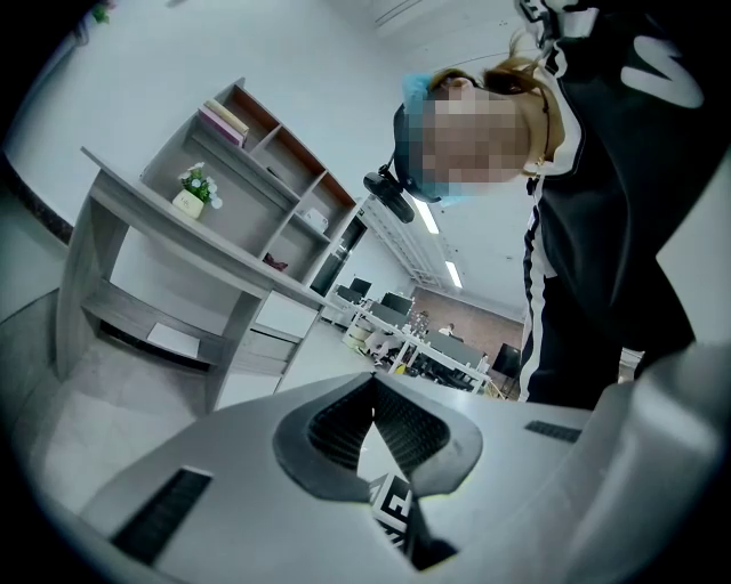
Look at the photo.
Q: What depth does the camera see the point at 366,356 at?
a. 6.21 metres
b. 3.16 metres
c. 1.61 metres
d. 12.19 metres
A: b.
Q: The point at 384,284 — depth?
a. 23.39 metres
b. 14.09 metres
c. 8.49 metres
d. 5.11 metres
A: d.
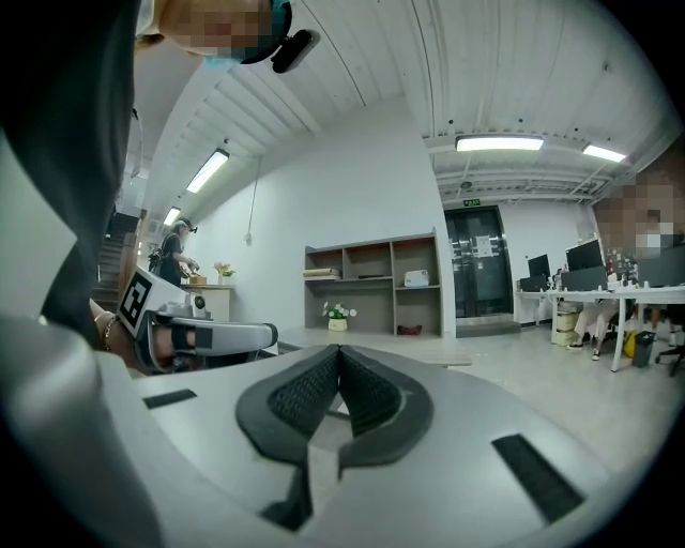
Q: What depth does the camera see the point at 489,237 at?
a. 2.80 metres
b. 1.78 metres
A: a.
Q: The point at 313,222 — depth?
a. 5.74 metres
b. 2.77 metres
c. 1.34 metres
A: c.
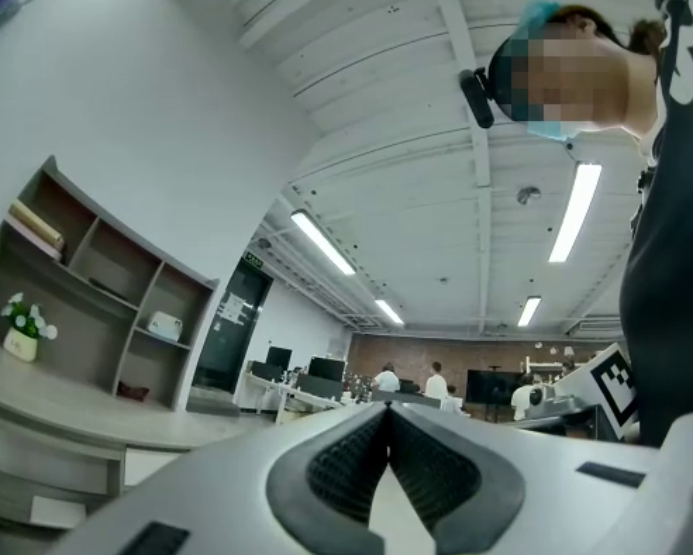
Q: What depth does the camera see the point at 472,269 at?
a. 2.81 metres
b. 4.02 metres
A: a.
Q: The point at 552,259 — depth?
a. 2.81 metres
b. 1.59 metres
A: b.
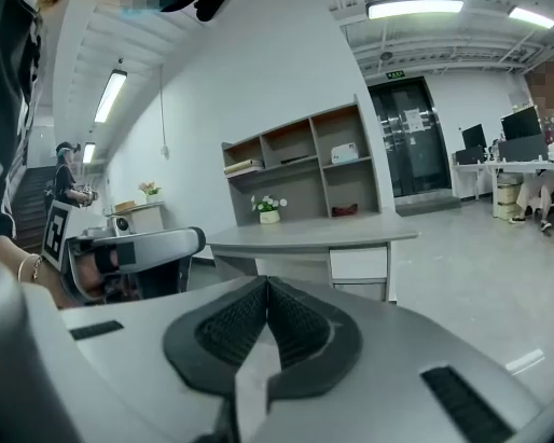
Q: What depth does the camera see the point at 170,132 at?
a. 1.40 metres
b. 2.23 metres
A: a.
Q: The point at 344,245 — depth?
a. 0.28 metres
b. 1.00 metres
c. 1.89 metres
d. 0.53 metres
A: d.
